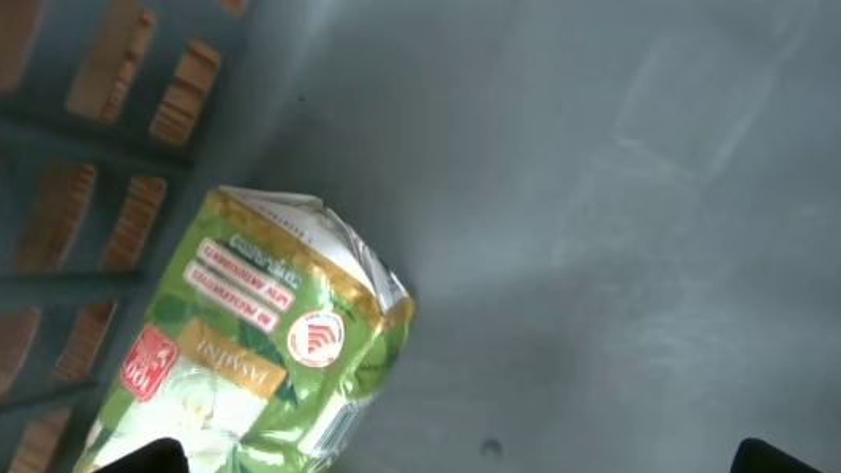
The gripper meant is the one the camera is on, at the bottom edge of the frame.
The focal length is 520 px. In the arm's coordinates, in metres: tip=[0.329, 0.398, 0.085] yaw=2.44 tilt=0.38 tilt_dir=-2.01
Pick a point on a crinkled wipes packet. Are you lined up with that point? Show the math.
Crinkled wipes packet: at (269, 340)
Where the gripper would land: (467, 378)
Offset right in the image ≈ -0.043 m
Offset up in the image ≈ 0.019 m
Image right, in the arm's axes = (cos(yaw), sin(yaw)) = (cos(2.44), sin(2.44)) = (-0.764, 0.645)
Image up, in the arm's axes = (-sin(yaw), cos(yaw)) = (-0.645, -0.764)
Move = offset right × image right + offset up × image up = -0.043 × (-0.764, 0.645) + 0.019 × (-0.645, -0.764) = (0.021, -0.042) m
Target = tip + move = (0.329, 0.398) + (0.021, -0.042) = (0.350, 0.356) m
Distance to move = √(0.021² + (-0.042)²) = 0.047 m
Lined up (within 0.02 m)? 0.047 ≥ 0.02, so no
